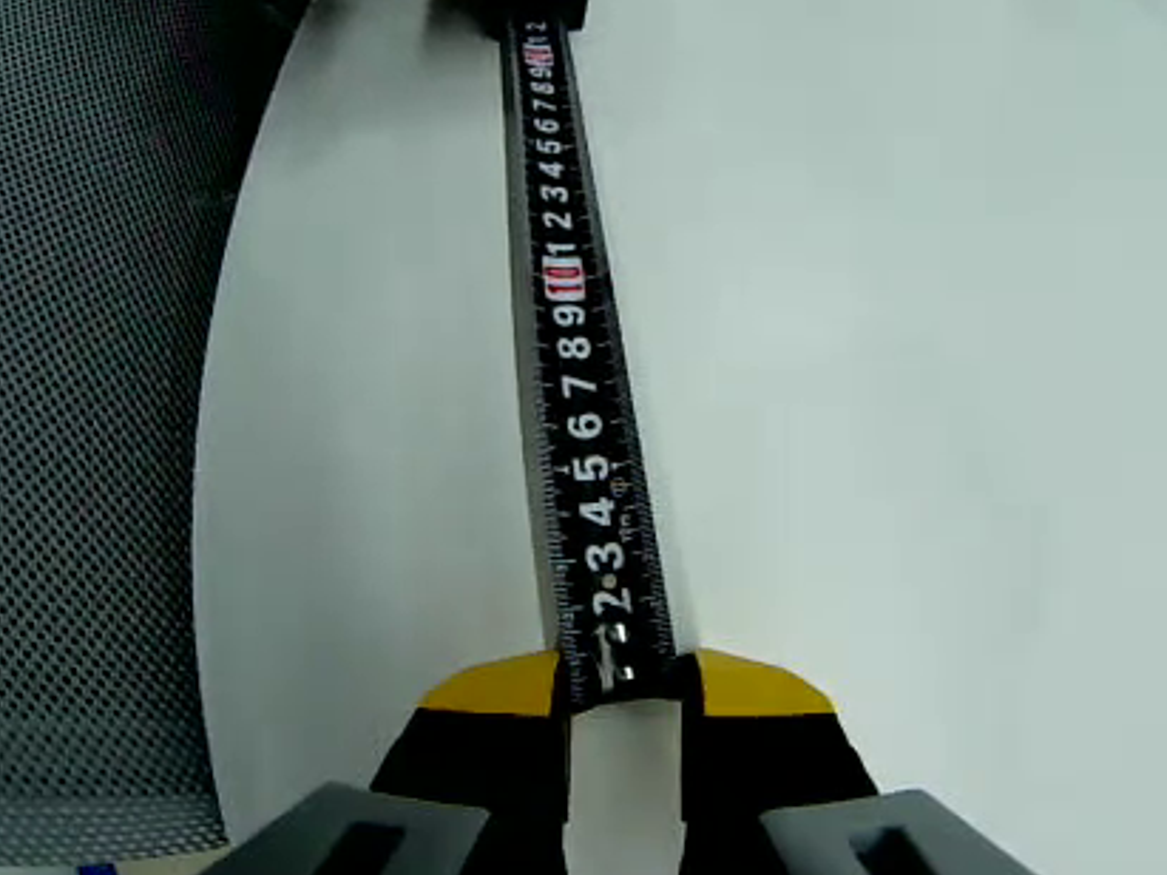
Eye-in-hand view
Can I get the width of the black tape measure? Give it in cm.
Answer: about 2.3 centimetres
